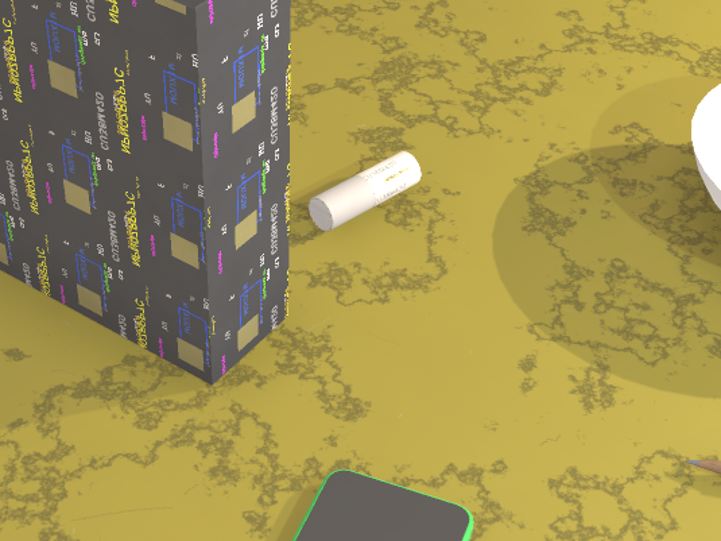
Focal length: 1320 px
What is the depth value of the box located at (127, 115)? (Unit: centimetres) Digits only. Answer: 57.8
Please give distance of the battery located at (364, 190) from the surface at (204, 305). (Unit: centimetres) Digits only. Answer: 16.1
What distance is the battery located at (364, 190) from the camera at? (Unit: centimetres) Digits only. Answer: 75.0
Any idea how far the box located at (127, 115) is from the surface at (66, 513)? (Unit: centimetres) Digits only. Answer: 17.8
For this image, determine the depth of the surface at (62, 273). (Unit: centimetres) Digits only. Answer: 67.8
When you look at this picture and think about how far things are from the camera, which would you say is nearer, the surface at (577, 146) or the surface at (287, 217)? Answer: surface at (287, 217)
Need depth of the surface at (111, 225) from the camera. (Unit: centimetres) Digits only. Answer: 63.0
